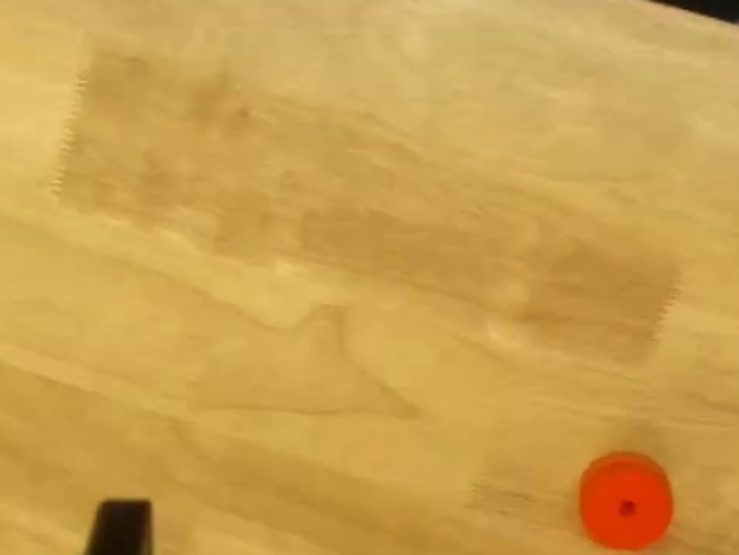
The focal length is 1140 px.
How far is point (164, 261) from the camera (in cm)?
51.3
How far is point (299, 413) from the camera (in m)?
0.515
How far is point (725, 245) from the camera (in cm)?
46.9
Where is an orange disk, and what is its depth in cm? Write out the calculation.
Position in the image: (625, 486)
Edges: (626, 453), (626, 549)
Size in the image = 549 - 453 = 96 px
Physical size ≈ 4.1 cm
Depth = focal length * physical size / size in the image = 1140 * 4.1 / 96 = 48.7 cm
